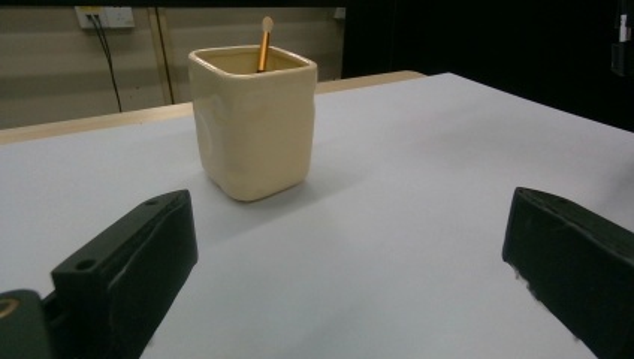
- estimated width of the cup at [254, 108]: 9.6 centimetres
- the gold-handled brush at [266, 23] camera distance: 28.7 centimetres
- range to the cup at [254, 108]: 22.8 centimetres
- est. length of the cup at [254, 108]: 13.7 centimetres
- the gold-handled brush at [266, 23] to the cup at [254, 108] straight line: 10.7 centimetres
